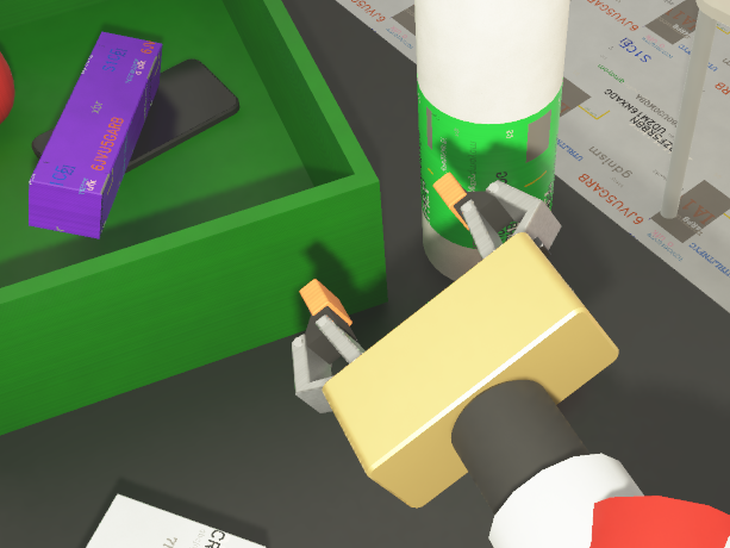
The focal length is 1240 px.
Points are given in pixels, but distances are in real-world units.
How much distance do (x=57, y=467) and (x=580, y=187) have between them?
1.47m

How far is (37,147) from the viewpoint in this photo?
93.6 centimetres

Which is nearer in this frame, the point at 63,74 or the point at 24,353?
the point at 24,353

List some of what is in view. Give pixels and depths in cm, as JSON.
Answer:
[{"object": "box", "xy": [95, 137], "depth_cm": 84.2}]

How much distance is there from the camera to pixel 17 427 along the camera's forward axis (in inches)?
31.21

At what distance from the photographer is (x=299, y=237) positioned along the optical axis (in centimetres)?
75.8

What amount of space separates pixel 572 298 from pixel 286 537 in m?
0.31

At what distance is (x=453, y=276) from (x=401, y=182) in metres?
0.10

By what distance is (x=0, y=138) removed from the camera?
0.96m

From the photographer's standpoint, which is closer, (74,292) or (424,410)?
(424,410)

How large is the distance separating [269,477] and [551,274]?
12.24 inches

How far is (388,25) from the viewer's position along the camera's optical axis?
2.40 metres

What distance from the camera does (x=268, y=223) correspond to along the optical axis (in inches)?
29.06

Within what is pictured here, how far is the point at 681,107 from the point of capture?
1873mm

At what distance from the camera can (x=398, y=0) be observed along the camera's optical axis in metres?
2.44

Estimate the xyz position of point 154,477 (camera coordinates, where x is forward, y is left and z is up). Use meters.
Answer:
(0.767, 0.130, -0.125)

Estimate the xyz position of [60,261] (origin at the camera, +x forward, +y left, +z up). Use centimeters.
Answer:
(87.6, 21.4, 0.9)

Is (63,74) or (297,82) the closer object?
(297,82)
